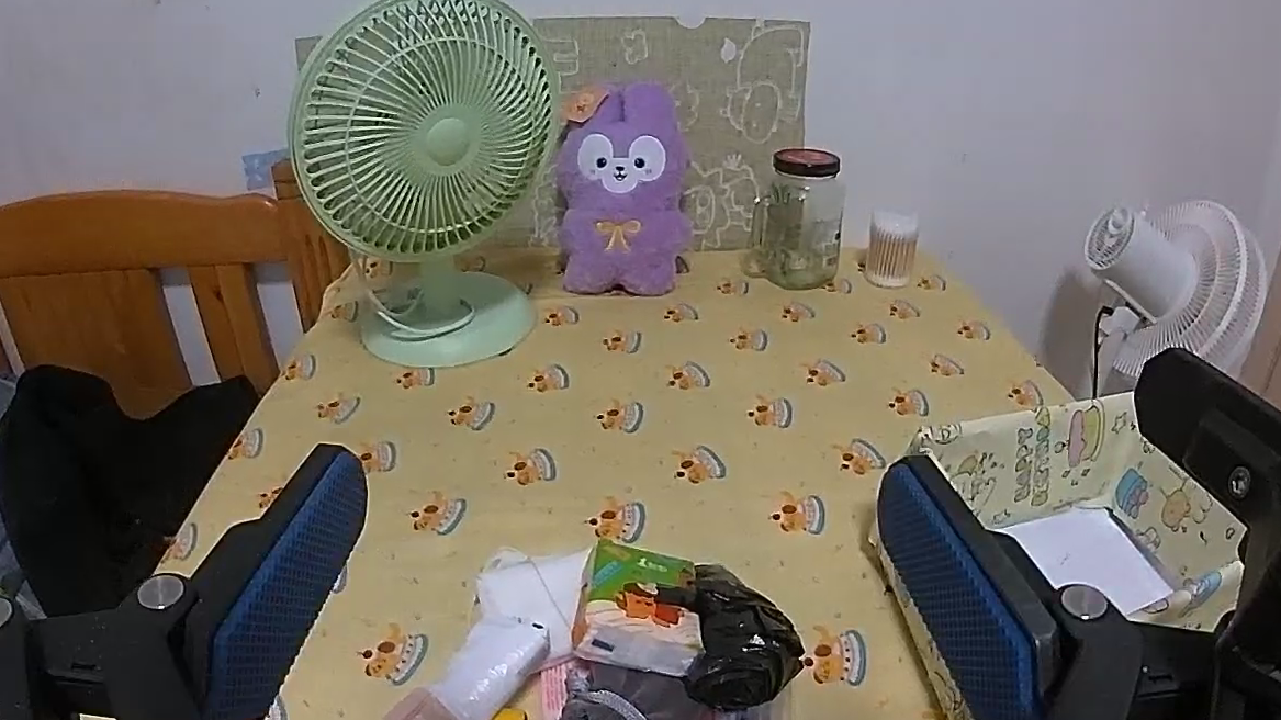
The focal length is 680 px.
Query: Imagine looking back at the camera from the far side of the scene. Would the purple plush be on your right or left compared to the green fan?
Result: left
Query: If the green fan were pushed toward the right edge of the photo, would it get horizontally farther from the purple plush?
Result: no
